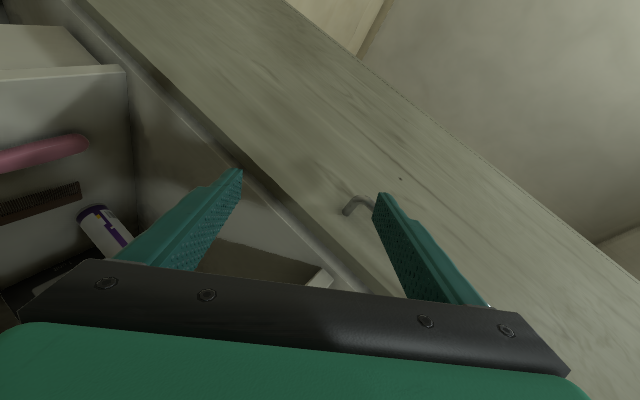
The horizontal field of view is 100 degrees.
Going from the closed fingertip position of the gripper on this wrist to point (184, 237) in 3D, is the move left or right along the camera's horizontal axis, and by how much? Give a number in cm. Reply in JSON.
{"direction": "left", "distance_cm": 4.7}

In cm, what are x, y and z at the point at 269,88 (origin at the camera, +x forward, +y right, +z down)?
(39.6, -7.5, -16.5)

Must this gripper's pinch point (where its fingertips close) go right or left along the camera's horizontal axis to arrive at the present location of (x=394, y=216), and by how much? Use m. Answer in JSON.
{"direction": "right", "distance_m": 0.055}

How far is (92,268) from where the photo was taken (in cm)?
6.9

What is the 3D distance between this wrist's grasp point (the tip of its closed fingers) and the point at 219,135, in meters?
0.157

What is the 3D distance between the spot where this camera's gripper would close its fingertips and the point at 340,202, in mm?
103

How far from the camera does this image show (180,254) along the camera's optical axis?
4.11 inches

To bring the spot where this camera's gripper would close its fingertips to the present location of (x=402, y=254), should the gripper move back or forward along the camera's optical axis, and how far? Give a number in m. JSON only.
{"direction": "back", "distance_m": 0.062}

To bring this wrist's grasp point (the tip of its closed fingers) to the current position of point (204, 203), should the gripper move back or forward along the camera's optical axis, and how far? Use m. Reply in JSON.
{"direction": "back", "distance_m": 0.072}

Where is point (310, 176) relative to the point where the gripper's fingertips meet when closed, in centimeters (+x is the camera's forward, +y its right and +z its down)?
(10.4, -0.3, -2.3)

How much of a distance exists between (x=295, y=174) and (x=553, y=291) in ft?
1.313

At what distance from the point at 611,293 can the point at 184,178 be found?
2.337ft

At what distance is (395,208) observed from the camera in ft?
0.588

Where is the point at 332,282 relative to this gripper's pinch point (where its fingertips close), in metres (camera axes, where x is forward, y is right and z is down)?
(0.074, 0.021, 0.091)

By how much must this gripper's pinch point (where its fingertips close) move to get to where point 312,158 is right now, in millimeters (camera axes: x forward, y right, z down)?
(127, -1, -48)

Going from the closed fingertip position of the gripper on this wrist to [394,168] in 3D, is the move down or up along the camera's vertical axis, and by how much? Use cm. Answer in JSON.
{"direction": "up", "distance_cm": 4.4}

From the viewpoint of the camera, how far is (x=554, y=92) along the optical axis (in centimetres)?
191.8

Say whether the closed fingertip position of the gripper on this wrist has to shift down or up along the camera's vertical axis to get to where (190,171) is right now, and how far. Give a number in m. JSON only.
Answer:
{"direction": "up", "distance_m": 0.034}

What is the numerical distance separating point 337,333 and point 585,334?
0.466m

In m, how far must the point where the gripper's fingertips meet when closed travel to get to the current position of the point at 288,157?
0.121
